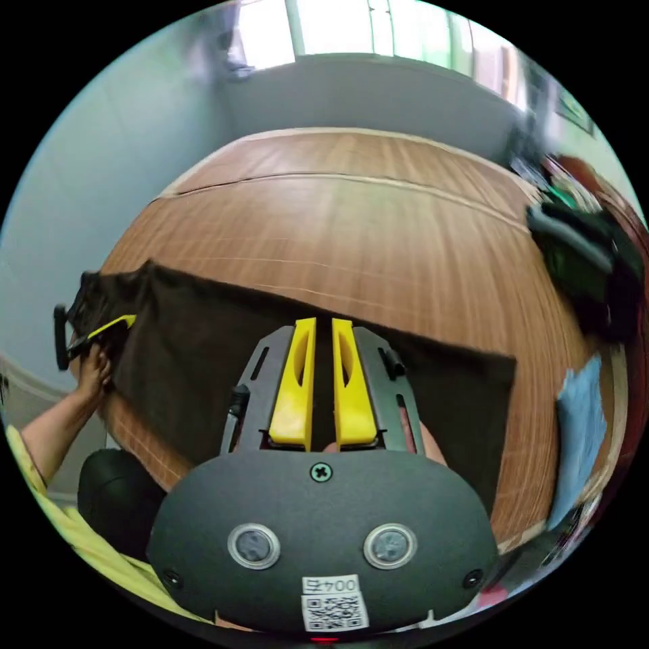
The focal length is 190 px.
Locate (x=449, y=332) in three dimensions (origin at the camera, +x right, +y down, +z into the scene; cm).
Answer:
(22.6, 0.7, 29.4)

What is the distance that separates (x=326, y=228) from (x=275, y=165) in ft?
1.274

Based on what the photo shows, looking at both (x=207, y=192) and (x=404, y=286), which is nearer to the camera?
(x=404, y=286)

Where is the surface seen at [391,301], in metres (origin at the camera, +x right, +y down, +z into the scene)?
(0.123, -0.050, 0.328)

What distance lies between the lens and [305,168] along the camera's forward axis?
456mm

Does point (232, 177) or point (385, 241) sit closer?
point (385, 241)

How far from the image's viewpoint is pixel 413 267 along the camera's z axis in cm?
33.3

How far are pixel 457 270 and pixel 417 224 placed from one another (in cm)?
13.4

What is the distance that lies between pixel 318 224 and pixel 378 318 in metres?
0.254

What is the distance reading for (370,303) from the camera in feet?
1.095

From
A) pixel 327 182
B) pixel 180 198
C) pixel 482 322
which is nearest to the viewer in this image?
pixel 482 322

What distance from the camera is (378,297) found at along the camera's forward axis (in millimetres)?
334

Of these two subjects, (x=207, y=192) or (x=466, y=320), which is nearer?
(x=466, y=320)

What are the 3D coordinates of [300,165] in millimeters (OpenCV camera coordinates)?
(-73, -517, 466)

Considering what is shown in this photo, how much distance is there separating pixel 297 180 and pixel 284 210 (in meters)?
0.133

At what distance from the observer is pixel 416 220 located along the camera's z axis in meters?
0.354

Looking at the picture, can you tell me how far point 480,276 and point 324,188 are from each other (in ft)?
1.411

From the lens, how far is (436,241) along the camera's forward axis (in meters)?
0.336

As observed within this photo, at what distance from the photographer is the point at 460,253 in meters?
0.317

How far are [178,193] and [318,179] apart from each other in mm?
764

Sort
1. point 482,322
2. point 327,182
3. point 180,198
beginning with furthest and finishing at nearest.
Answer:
point 180,198
point 327,182
point 482,322

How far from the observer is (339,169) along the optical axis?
0.431 m

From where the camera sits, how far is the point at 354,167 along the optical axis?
16.69 inches
